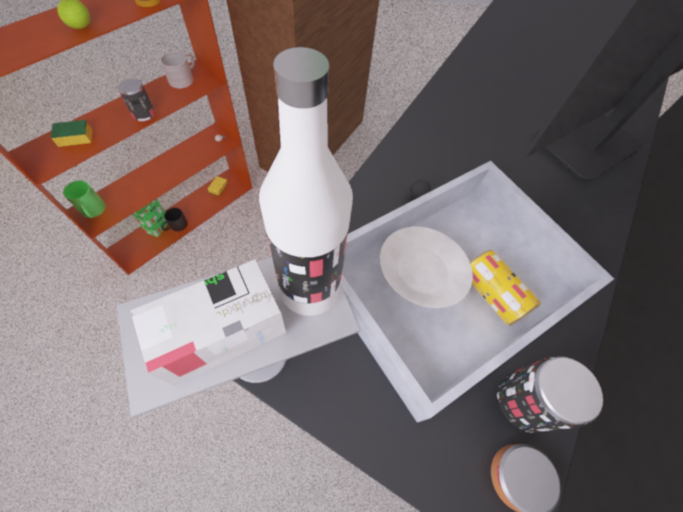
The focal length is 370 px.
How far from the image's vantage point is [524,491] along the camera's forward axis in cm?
49.3

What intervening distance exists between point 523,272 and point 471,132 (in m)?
0.371

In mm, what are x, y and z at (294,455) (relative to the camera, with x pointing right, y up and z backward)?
(-170, -717, -1317)

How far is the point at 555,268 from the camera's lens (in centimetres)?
69.3

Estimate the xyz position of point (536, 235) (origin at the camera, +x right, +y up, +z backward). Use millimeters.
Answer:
(370, 40, -695)

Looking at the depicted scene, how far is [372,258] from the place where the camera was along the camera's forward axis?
0.686 m

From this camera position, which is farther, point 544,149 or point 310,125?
point 544,149

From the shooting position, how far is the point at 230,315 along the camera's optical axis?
0.366 meters

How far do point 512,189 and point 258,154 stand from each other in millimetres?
1423

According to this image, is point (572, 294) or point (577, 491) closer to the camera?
point (572, 294)

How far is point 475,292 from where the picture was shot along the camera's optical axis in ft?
2.184

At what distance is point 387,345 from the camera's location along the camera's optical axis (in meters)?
0.536

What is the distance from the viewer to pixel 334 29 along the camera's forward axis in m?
1.377

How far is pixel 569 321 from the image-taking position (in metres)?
0.653

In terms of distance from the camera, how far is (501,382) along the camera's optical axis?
0.582 m

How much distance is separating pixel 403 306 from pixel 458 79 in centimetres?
66.7

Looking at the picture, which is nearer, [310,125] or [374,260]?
[310,125]

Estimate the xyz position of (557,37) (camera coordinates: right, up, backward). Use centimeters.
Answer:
(64.2, 64.9, -108.6)

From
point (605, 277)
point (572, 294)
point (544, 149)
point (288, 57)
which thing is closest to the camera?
point (288, 57)

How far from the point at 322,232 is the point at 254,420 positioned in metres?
1.287

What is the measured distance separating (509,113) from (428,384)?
27.68 inches

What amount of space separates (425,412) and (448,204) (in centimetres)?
41.8

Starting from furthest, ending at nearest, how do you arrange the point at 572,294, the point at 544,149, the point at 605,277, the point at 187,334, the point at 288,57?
the point at 544,149 → the point at 572,294 → the point at 605,277 → the point at 187,334 → the point at 288,57
